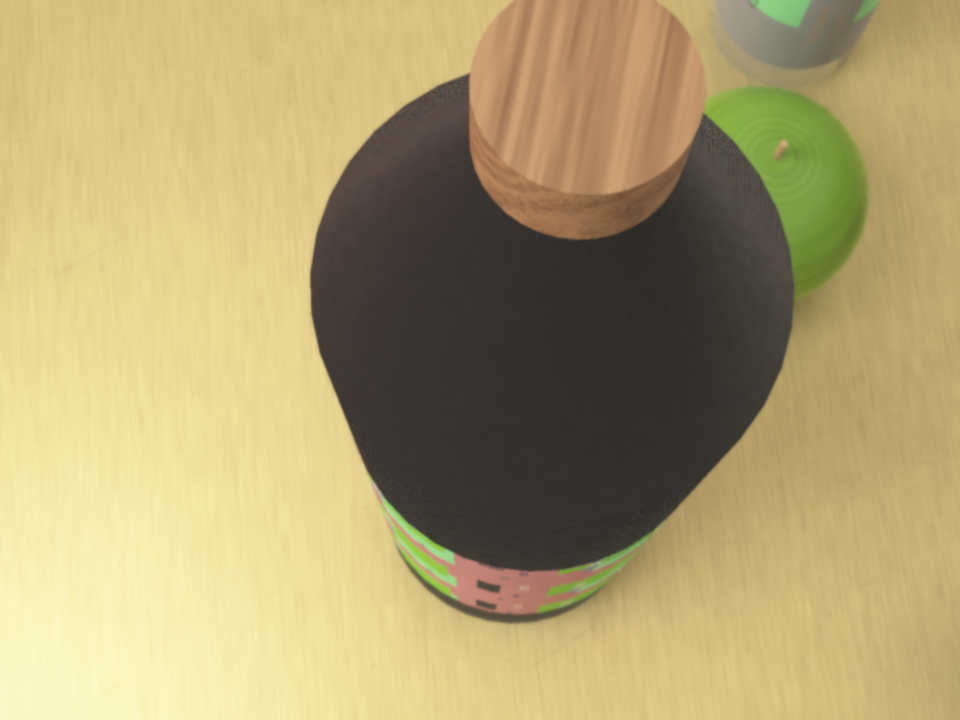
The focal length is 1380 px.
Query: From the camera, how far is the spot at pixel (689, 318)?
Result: 214mm.
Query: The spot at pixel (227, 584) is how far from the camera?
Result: 467mm.
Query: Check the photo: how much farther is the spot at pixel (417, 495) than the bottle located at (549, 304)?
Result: 58mm.
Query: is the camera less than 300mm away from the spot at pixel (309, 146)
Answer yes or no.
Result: No.
